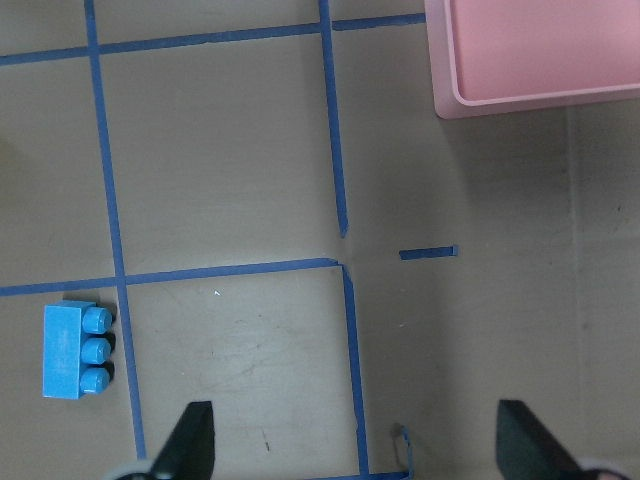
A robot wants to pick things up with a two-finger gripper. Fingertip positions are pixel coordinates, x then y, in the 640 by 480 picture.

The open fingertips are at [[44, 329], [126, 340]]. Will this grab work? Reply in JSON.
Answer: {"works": true}

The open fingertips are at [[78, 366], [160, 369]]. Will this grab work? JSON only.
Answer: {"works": false, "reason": "finger_hits_object"}

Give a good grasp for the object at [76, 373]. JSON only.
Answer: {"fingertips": [[56, 296], [119, 353]]}

